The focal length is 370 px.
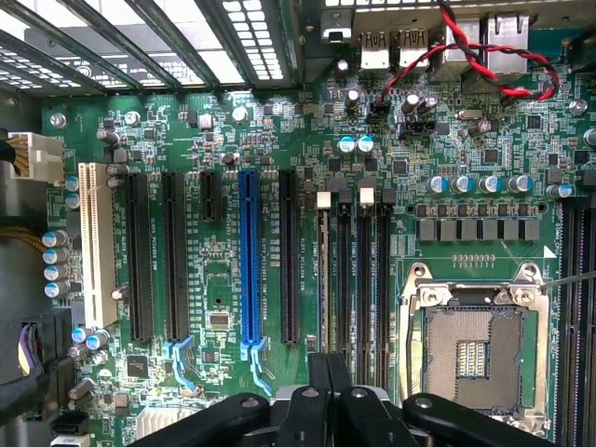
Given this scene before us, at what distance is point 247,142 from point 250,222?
4.2 cm

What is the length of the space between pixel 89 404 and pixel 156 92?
0.589 ft

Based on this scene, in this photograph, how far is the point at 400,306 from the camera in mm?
193

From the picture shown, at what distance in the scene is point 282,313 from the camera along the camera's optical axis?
19.5cm

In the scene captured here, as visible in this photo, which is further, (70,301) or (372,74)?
(70,301)

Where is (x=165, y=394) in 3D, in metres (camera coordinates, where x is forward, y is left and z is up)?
(0.205, 0.074, -0.094)

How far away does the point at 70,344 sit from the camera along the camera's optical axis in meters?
0.202

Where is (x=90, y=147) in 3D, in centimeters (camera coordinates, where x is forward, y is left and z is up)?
(19.8, 11.3, 4.4)

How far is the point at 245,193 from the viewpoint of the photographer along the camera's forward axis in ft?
0.617

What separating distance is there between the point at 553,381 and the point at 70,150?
28.7cm

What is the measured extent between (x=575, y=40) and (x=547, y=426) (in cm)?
19.4

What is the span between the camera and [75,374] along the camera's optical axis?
0.206 metres

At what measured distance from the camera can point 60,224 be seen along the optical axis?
0.660 ft

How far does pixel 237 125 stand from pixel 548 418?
0.225 meters

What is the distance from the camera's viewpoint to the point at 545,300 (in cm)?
18.7

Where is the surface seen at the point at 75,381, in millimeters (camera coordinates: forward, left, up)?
(206, 126, -88)

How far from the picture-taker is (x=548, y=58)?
0.177 metres

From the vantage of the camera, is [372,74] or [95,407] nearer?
[372,74]

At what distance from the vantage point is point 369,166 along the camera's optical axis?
19.1 cm

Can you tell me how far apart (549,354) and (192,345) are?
19.1 cm

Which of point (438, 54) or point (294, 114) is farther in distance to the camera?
point (294, 114)
